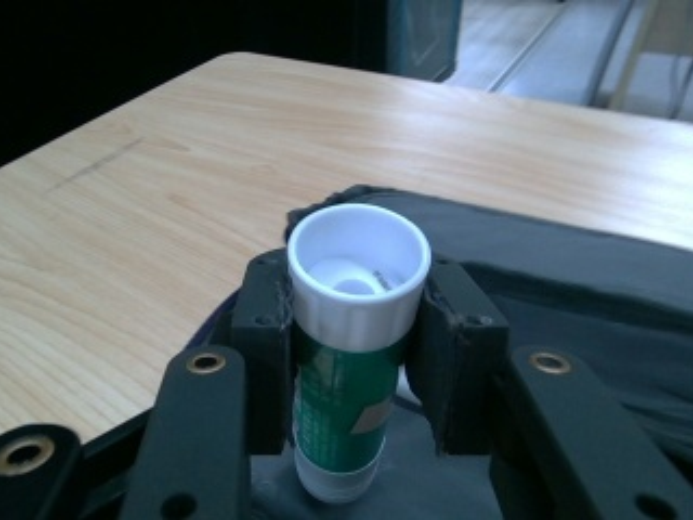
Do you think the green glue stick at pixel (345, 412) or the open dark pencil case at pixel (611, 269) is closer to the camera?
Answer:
green glue stick
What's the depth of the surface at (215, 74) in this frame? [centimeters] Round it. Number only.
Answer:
48
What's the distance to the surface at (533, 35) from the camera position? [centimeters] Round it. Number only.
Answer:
224
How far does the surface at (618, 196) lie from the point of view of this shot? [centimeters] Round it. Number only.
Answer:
30
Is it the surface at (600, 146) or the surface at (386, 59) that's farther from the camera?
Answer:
surface at (386, 59)
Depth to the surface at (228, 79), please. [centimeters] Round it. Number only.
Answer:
47
